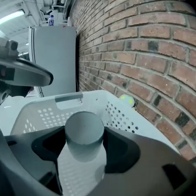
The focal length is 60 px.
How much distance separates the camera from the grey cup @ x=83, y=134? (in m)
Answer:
Its depth is about 0.066 m.
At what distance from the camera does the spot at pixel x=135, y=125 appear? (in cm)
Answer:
Approximately 13.7 cm.
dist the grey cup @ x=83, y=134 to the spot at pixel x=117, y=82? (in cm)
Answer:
Best guess: 31.3 cm.
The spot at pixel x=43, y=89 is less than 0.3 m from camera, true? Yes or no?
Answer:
no
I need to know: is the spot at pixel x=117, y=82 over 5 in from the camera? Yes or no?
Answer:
yes
